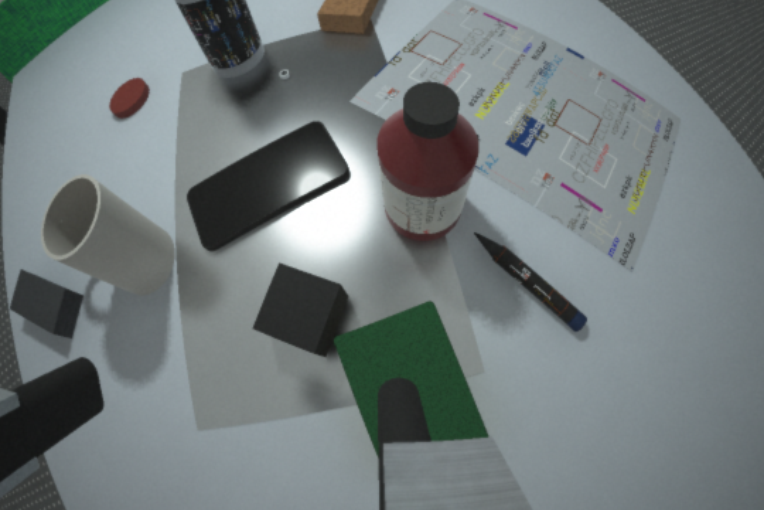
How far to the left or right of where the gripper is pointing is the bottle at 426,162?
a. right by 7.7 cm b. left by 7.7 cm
a.
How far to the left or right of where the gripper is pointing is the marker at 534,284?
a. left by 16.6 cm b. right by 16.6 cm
b.
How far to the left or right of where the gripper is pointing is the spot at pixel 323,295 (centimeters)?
right by 1.4 cm
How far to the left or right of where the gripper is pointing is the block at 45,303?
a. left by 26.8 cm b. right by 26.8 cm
a.
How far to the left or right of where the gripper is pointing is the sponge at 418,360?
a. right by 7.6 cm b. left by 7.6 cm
a.
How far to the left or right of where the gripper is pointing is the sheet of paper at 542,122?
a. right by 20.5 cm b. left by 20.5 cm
a.
